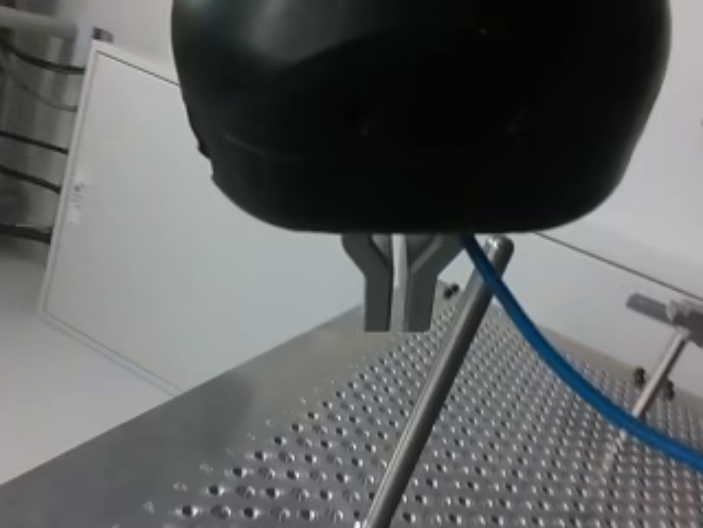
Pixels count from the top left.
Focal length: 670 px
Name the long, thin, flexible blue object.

A blue cable or hose

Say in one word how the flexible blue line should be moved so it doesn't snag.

Gently

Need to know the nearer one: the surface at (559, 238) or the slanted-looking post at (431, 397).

The slanted-looking post at (431, 397), it seems.

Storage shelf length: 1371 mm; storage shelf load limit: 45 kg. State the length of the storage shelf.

The storage shelf is 1371 mm long.

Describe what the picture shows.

A dark rounded housing and grey gripper fingers are seen above a metal plate full of holes, with metal posts, a blue cable and white panels around it.

